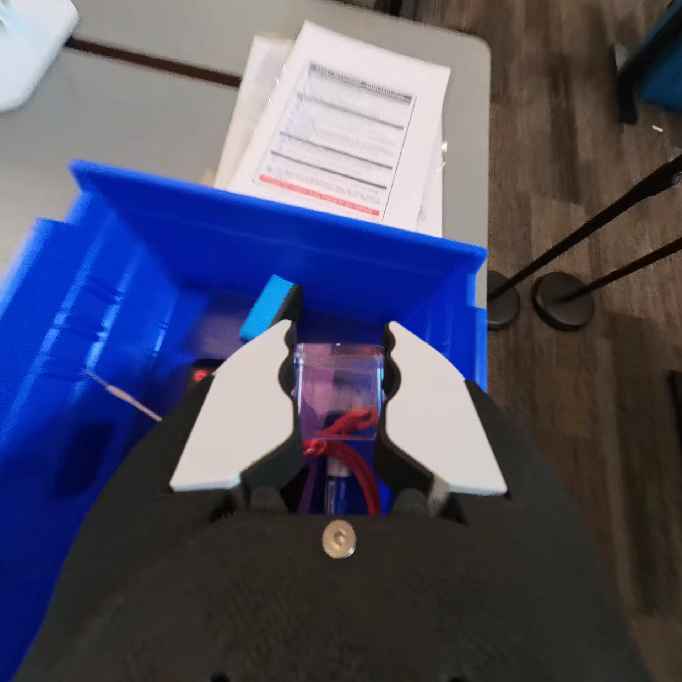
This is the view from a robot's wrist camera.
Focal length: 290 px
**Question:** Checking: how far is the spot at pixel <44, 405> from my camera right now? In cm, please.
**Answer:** About 13.9 cm from the camera.

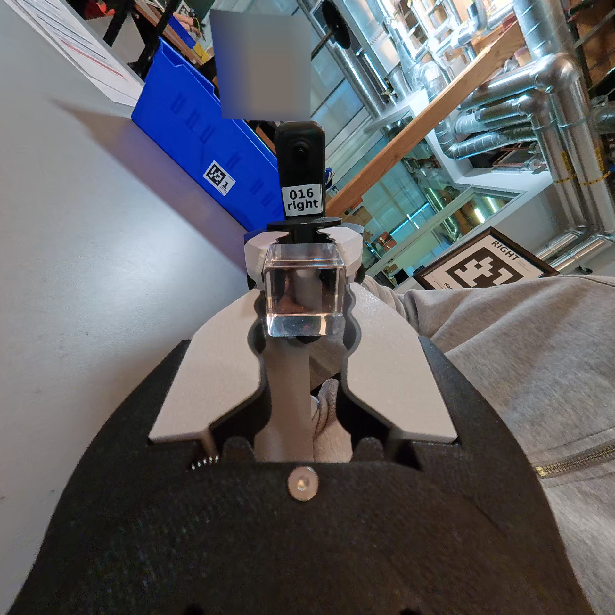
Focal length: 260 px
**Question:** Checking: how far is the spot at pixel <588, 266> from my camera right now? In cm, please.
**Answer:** About 242.8 cm from the camera.

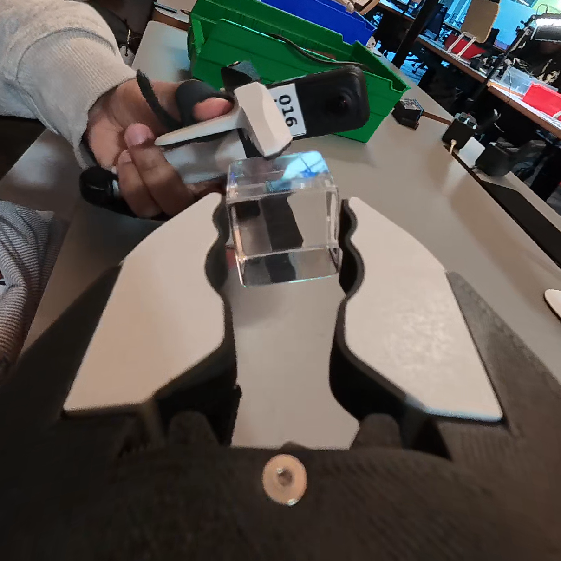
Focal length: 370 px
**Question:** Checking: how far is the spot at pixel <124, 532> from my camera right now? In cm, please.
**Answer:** About 5.1 cm from the camera.

